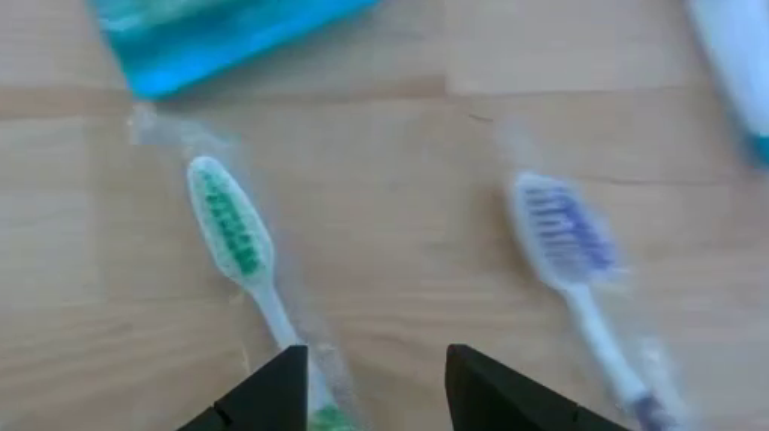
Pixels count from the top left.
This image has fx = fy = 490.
left or right for the purple-headed toothbrush @ (558, 229) Right.
Sideways distance, fingertips to the blue tube @ (220, 30)? Roughly is fine. Left by 4 centimetres.
Side offset from my fingertips to the green-handled toothbrush @ (281, 326)? Roughly is fine. Left by 2 centimetres.
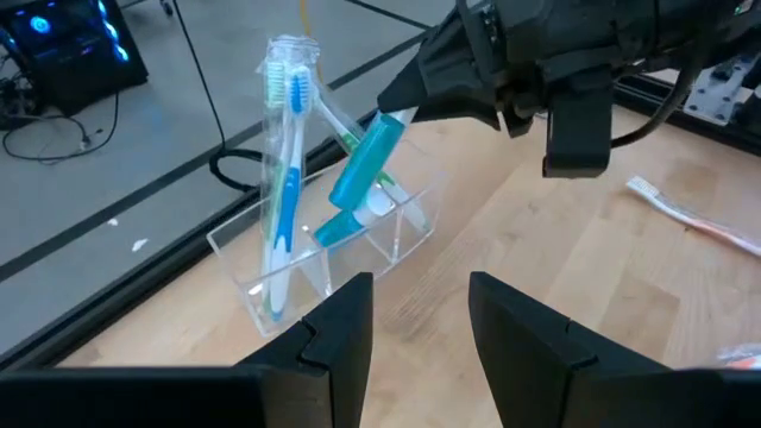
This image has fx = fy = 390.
left or right for the short blue tube @ (345, 226) Left.
Sideways distance, fingertips to the wrapped blue toothbrush @ (285, 178)? Roughly is fine. Left by 7 centimetres.
